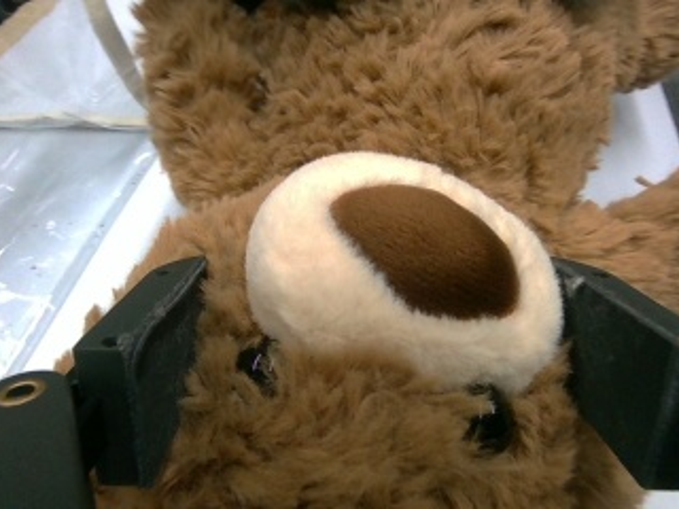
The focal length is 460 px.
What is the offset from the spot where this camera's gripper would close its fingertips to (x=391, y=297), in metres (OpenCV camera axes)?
(0.001, 0.000, -0.033)

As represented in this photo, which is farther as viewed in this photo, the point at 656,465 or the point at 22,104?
the point at 22,104

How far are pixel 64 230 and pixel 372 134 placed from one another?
0.187 meters

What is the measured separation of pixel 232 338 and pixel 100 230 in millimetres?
199

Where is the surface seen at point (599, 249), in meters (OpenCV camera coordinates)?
(0.073, -0.001, 0.131)

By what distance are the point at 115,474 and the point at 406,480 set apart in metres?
0.047

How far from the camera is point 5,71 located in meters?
0.370

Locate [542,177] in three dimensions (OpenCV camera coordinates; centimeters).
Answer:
(6.4, -2.4, 14.5)

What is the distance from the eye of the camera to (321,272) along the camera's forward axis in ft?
0.312

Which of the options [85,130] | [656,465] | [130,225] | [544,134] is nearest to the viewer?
[656,465]

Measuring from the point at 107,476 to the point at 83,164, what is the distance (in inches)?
10.53

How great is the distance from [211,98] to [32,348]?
147 mm

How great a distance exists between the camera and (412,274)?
0.269ft

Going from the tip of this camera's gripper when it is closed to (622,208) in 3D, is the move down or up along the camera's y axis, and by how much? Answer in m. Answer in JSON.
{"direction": "up", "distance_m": 0.022}

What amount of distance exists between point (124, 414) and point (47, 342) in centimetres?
18.3

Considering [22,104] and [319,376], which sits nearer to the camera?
[319,376]

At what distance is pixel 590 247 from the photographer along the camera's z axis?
13.1 centimetres

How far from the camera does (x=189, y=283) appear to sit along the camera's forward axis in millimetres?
89

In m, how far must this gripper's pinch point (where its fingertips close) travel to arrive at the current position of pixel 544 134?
0.081

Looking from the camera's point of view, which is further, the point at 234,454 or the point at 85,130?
the point at 85,130

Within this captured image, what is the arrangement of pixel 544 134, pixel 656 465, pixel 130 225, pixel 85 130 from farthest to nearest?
pixel 85 130 > pixel 130 225 > pixel 544 134 > pixel 656 465

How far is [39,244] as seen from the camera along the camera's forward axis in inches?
9.86

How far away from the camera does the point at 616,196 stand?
0.220 metres

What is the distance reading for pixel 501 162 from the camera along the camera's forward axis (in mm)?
145

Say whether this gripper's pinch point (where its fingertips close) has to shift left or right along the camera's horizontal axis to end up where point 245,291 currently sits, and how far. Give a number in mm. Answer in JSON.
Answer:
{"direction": "left", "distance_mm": 27}

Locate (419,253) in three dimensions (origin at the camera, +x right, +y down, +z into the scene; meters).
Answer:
(0.014, 0.000, 0.083)

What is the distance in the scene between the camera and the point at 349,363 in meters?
0.082
